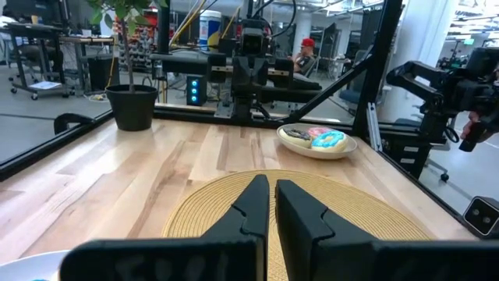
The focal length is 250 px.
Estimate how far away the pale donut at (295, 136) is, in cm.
48.5
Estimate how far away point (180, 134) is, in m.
0.48
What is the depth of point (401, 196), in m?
0.37
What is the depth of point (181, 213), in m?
0.30
